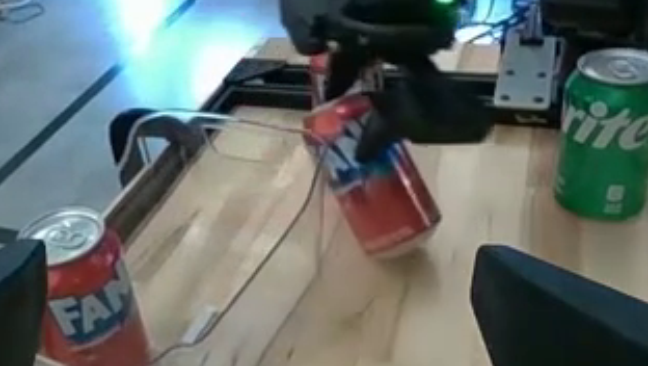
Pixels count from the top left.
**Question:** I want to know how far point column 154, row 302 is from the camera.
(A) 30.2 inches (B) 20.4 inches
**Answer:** (B) 20.4 inches

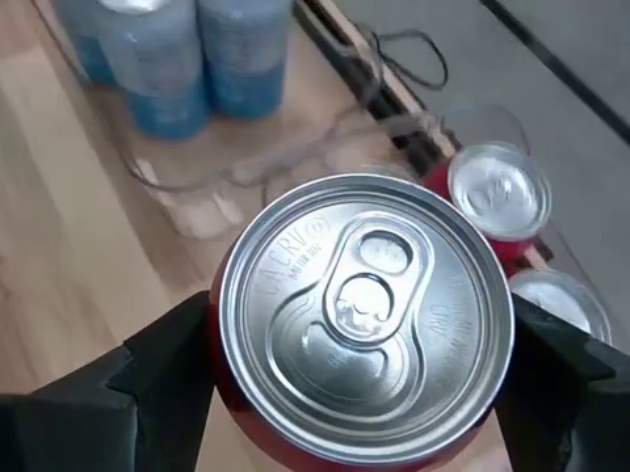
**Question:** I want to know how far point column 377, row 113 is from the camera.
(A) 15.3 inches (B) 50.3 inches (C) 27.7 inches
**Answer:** (A) 15.3 inches

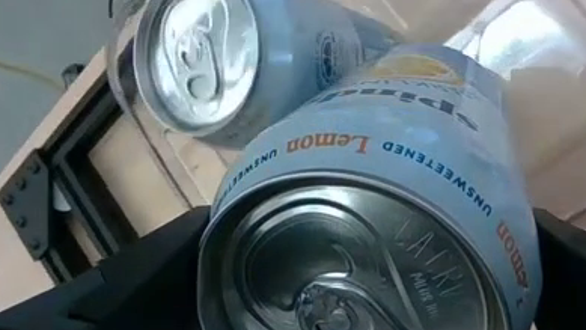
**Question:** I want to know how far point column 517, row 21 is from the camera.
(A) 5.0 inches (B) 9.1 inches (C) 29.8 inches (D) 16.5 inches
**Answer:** (B) 9.1 inches

